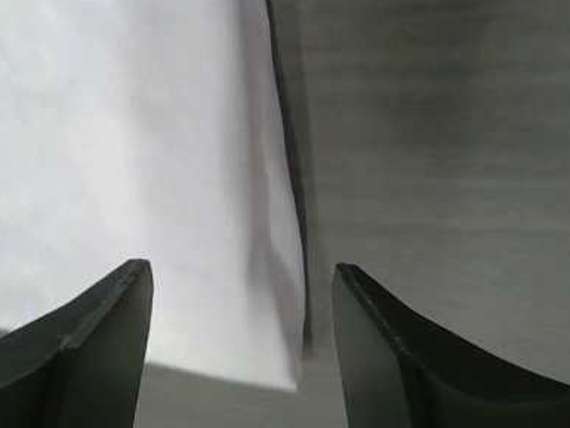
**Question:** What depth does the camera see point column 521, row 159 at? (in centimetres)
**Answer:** about 17.5 centimetres

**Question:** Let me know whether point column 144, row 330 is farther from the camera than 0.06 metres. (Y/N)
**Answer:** Y

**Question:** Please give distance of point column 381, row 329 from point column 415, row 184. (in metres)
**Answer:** about 0.101 metres

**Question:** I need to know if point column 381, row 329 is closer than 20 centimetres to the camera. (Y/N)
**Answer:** Y

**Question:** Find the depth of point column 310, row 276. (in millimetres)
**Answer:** about 222 millimetres

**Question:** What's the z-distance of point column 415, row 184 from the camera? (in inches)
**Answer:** about 7.5 inches

